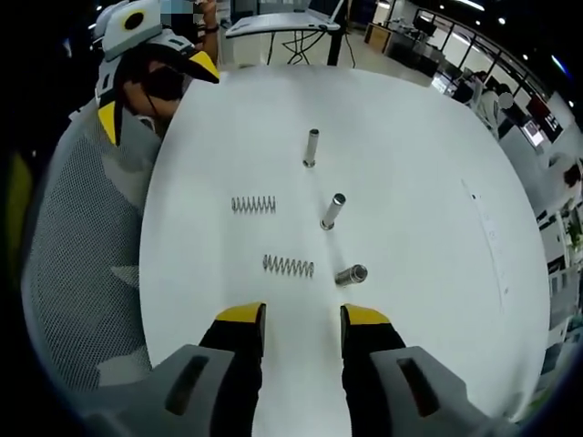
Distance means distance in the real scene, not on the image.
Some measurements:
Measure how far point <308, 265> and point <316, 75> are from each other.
Point <316, 75> lies at a distance from point <308, 265> of about 18.4 inches.
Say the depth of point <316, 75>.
In camera coordinates, point <316, 75> has a depth of 15.4 inches.
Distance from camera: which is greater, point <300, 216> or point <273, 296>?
Checking point <300, 216> against point <273, 296>, the farther from the camera turns out to be point <300, 216>.
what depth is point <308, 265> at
The range from the camera to point <308, 265> is 8.0 inches.
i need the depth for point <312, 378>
Point <312, 378> is at a depth of 6.0 inches.
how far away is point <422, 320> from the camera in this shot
The range from the camera to point <422, 320> is 7.2 inches.
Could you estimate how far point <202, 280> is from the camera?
The distance from the camera to point <202, 280> is 7.3 inches.
